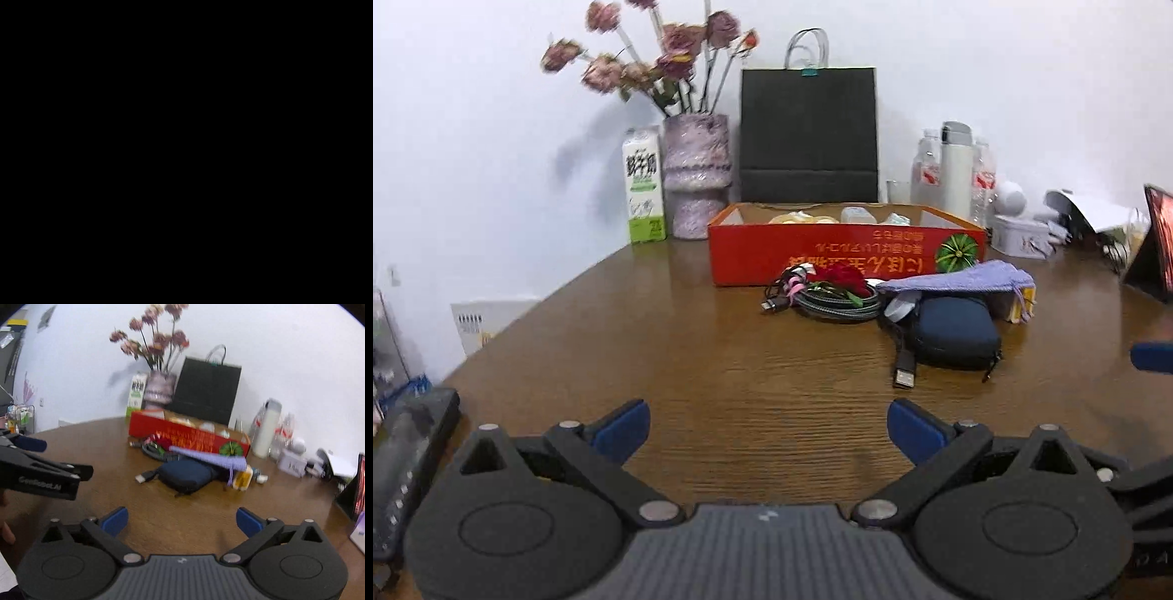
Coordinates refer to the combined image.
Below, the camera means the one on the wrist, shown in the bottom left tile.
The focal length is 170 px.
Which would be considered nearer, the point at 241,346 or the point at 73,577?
the point at 73,577

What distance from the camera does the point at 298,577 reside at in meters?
0.038

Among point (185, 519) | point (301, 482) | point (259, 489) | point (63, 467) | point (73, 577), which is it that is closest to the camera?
point (73, 577)

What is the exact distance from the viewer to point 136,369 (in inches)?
30.58

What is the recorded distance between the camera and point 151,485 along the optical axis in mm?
252

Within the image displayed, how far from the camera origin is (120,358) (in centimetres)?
77.9

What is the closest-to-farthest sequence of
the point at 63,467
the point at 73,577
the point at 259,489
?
the point at 73,577
the point at 63,467
the point at 259,489

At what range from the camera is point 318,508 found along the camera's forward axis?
302mm

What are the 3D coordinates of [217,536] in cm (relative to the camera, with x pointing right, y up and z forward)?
(3.8, -7.9, 18.2)

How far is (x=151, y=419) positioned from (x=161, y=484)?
223 millimetres

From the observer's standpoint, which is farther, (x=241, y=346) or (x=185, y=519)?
(x=241, y=346)

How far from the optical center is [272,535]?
6.9 centimetres

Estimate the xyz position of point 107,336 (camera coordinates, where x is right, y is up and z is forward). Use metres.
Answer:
(-0.479, 0.825, 0.741)

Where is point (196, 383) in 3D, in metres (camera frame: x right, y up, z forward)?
(0.049, 0.343, 0.627)

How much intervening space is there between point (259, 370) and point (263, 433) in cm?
31.2

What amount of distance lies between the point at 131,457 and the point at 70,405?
1054 mm

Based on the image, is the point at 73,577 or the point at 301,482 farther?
the point at 301,482

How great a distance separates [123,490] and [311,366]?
0.898 metres

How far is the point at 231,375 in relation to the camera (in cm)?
57.3

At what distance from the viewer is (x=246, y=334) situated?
1.862 ft

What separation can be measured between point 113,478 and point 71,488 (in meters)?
0.137

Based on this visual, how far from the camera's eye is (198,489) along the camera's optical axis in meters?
0.263

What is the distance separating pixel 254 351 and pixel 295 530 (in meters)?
0.805
